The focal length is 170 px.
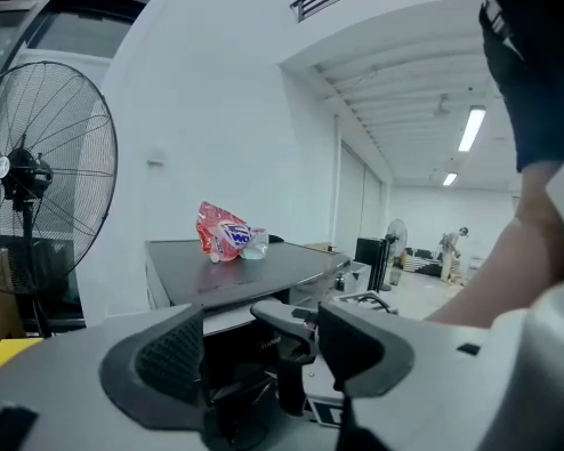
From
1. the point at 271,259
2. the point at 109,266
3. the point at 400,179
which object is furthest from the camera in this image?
the point at 400,179

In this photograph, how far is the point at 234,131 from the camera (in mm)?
1024

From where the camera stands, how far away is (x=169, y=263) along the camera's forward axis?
36.6 cm

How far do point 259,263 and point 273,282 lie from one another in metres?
0.13

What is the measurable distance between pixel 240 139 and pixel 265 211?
0.56 metres

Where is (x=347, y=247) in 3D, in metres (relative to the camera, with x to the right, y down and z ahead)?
(1.161, 0.386, 2.982)

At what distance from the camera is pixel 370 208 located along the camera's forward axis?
12.545 feet

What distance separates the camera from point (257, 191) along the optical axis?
48.57 inches

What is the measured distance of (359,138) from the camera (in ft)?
8.61

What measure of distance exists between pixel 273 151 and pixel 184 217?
852 mm

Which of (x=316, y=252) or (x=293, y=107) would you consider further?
(x=293, y=107)

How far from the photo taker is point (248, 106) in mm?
1068

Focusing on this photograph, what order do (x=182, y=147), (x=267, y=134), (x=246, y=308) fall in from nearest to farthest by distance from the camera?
1. (x=246, y=308)
2. (x=182, y=147)
3. (x=267, y=134)

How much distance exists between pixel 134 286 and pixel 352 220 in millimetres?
3097

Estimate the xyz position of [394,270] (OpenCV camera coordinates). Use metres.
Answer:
(2.365, 0.939, 3.300)

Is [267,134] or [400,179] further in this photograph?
[400,179]

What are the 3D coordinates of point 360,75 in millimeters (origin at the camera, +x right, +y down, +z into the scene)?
(923, -1648, 1482)

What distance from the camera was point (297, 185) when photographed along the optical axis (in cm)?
157.5

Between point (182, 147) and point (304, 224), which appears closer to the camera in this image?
point (182, 147)

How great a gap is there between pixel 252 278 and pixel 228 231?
0.568ft

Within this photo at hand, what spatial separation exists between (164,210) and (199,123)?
0.55 m

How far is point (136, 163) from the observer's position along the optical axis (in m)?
0.65

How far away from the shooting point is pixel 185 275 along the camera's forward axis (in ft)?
1.05
